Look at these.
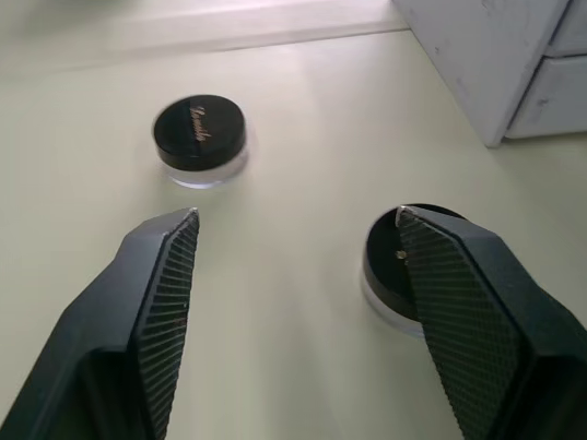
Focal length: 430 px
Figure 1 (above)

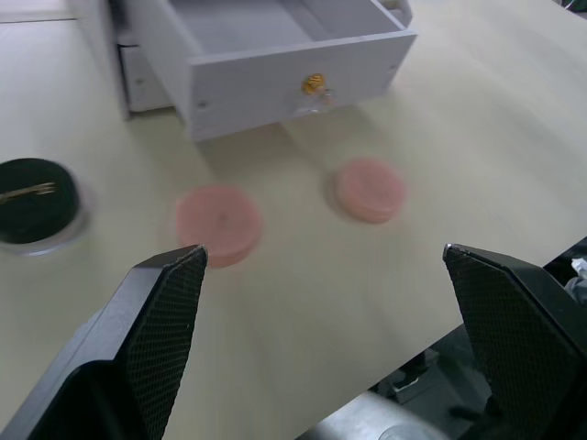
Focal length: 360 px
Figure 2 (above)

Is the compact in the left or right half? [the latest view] left
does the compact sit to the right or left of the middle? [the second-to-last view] left
